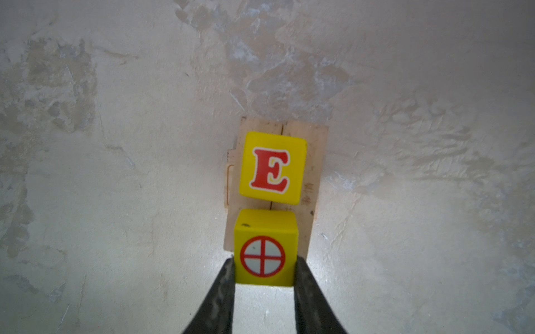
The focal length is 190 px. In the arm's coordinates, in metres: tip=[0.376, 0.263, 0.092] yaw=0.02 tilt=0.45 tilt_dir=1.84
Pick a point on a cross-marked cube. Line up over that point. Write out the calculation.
Cross-marked cube: at (265, 246)
Spot straight below the gripper: (262, 271)
Gap right in the image ≈ 0.002 m
Gap up in the image ≈ 0.016 m
Image right, in the arm's axes = (cos(yaw), sin(yaw)) = (cos(0.02), sin(0.02)) = (1.000, 0.020)
Image up, in the arm's axes = (-sin(yaw), cos(yaw)) = (-0.020, 1.000)
Move = gap right · image right + gap up · image up = 0.002 · (1.000, 0.020) + 0.016 · (-0.020, 1.000) = (0.002, 0.016) m
Goal = tip + move = (0.376, 0.263) + (0.002, 0.016) = (0.378, 0.279) m
Length of the move = √(0.002² + 0.016²) = 0.016 m
Lined up to begin with (within 0.02 m)? 0.016 < 0.02, so yes
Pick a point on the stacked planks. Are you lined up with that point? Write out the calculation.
Stacked planks: at (317, 144)
Spot straight below the gripper: (262, 271)
Gap right in the image ≈ 0.028 m
Gap up in the image ≈ 0.060 m
Image right, in the arm's axes = (cos(yaw), sin(yaw)) = (cos(0.02), sin(0.02)) = (1.000, 0.020)
Image up, in the arm's axes = (-sin(yaw), cos(yaw)) = (-0.020, 1.000)
Move = gap right · image right + gap up · image up = 0.028 · (1.000, 0.020) + 0.060 · (-0.020, 1.000) = (0.027, 0.061) m
Goal = tip + move = (0.376, 0.263) + (0.027, 0.061) = (0.403, 0.324) m
Length of the move = √(0.027² + 0.061²) = 0.067 m
Lined up (within 0.02 m)? 0.067 ≥ 0.02, so no
